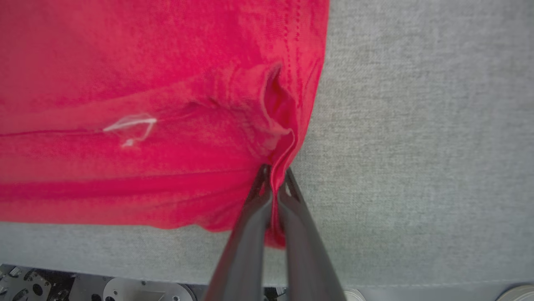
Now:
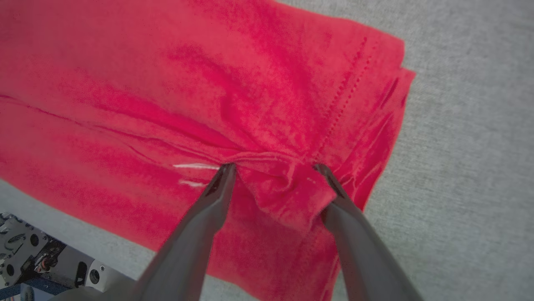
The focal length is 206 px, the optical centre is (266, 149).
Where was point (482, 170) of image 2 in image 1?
[425, 23]
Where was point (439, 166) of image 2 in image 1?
[379, 32]
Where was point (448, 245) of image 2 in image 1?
[415, 117]
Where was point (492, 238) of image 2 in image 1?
[458, 94]
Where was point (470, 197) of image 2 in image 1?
[421, 57]
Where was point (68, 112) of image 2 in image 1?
out of view
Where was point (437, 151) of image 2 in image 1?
[371, 18]
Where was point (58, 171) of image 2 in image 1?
out of view
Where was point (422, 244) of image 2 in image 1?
[388, 124]
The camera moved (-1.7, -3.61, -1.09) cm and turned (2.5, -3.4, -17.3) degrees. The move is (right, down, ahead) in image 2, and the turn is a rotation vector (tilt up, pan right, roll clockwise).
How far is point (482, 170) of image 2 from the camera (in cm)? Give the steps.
Same point in image 1: (425, 23)
Lens distortion: too large to triangulate
Depth: about 9.1 cm
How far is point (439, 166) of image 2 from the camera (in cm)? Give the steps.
Same point in image 1: (379, 32)
Lens distortion: too large to triangulate
Depth: about 9.4 cm
